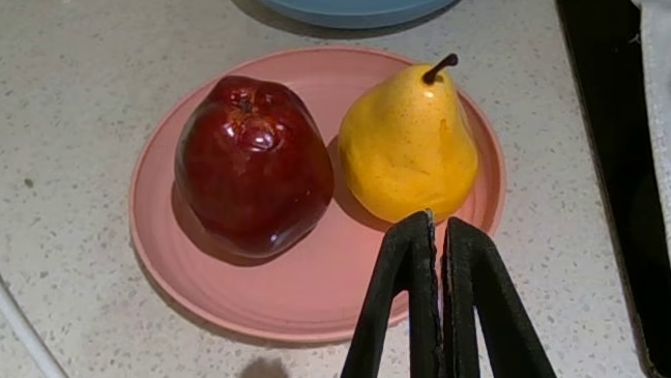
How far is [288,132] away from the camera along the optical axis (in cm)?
29.0

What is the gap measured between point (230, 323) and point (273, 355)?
0.086 ft

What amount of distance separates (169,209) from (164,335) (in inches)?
2.65

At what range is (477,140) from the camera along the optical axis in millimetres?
382

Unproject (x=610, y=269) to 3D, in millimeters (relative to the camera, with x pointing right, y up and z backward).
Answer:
(141, -41, -335)

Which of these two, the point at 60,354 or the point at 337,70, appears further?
the point at 337,70

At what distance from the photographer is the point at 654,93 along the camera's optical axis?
40.0cm

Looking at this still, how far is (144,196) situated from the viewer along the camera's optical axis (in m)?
0.349

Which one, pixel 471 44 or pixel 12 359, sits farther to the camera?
pixel 471 44

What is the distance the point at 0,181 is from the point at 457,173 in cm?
25.2

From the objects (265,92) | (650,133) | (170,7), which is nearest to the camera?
(265,92)

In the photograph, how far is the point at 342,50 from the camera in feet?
1.365

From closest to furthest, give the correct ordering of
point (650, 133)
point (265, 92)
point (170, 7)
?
point (265, 92) < point (650, 133) < point (170, 7)

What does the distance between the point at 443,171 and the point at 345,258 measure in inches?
2.58

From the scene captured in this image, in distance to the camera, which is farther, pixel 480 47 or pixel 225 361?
pixel 480 47

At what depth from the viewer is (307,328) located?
0.306 metres

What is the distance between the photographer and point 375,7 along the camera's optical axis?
46.6 centimetres

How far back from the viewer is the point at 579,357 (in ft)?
0.998

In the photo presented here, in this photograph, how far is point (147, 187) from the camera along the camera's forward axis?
0.353 meters

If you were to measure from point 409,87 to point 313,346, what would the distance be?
0.126 metres

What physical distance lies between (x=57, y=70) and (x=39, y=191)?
99 mm

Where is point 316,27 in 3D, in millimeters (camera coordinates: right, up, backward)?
(-12, 107, -468)

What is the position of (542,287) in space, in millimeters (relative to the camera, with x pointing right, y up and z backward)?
(104, -49, -330)
